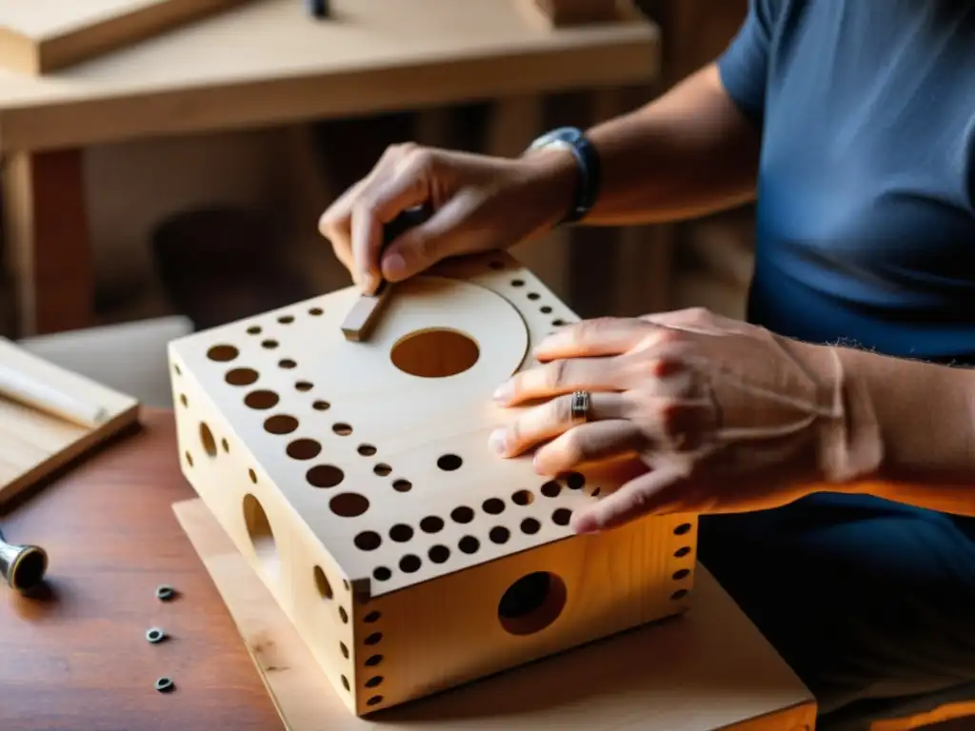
Looking at the wristwatch, how wide is it?
0.04 m
How far from the camera would you say the metal tool at (378, 298) is?
1.15 m
Depth to the wristwatch, please.
1.28 m
